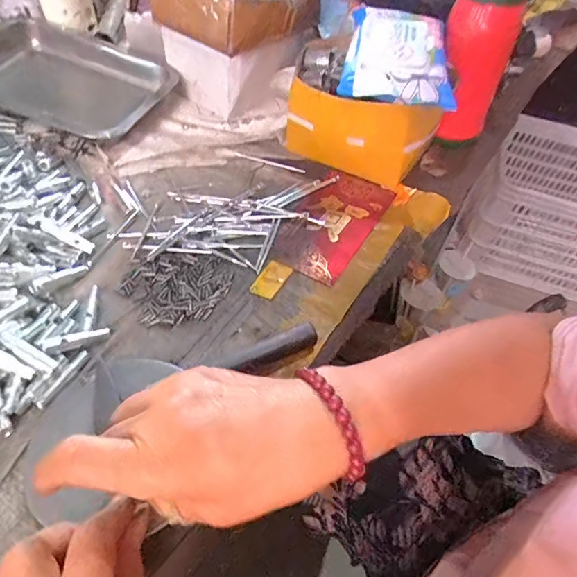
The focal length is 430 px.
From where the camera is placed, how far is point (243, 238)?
44.5 centimetres

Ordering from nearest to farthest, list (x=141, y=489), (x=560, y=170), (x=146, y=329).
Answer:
(x=141, y=489)
(x=146, y=329)
(x=560, y=170)

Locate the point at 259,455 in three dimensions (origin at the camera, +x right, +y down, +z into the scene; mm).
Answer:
(-15, 82, 213)

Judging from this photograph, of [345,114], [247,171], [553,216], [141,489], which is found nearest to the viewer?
[141,489]

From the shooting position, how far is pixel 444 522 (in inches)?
16.16

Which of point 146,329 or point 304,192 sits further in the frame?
point 304,192

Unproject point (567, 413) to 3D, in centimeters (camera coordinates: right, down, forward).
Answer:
(18.6, 8.3, 29.0)

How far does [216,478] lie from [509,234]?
4.040ft

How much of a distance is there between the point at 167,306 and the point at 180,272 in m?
0.040

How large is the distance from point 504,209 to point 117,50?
0.988 metres

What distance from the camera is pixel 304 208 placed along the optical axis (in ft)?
1.614

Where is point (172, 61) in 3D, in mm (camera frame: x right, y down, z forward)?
(-160, -313, 601)

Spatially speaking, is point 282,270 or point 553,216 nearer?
point 282,270

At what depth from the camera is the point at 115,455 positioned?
0.202 meters

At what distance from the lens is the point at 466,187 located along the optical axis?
55.6 cm

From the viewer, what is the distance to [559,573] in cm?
24.2

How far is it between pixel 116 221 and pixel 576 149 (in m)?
1.603

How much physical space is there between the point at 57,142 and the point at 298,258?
1.129ft

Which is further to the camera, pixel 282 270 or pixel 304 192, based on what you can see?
pixel 304 192

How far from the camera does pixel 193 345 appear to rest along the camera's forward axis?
0.366 meters

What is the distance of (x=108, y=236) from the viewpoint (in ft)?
1.450

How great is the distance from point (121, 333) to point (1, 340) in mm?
85

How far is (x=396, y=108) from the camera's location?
0.432 m
